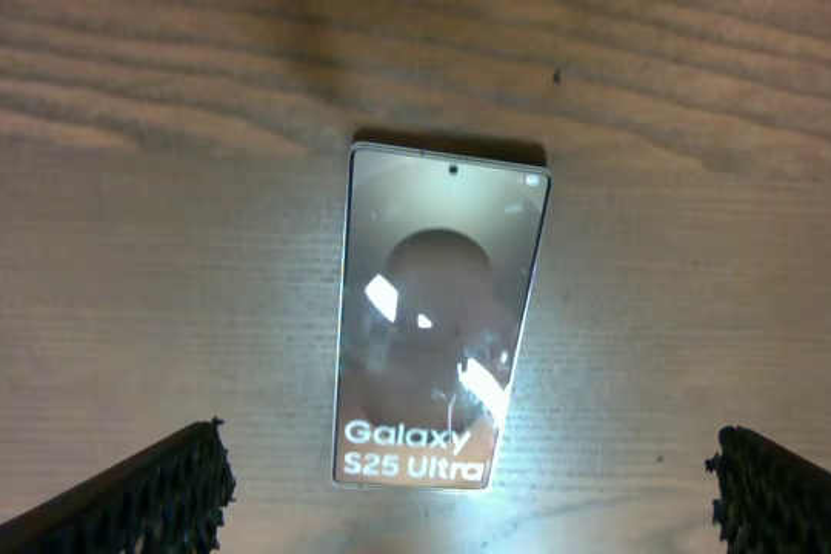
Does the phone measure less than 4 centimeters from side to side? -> no
